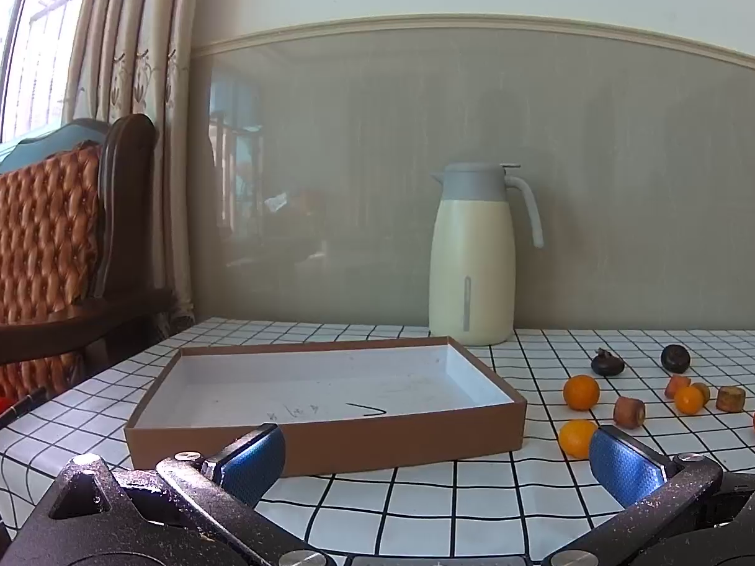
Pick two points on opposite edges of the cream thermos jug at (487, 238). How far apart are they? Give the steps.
Actual span: about 27.3 cm
Edges: (483, 345), (490, 163)
Apparent span = sqrt((490 - 483)^2 + (345 - 163)^2) = 182 px
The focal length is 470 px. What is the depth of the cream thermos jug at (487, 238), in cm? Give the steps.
Distance = focal length * actual span / apparent span = 470 * 27.3 / 182 = 70.5 cm
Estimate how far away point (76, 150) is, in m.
0.65
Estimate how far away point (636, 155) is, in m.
0.76
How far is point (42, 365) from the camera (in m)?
0.61
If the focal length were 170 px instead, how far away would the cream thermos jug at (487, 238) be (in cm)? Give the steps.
Distance = focal length * actual span / apparent span = 170 * 27.3 / 182 = 25.5 cm
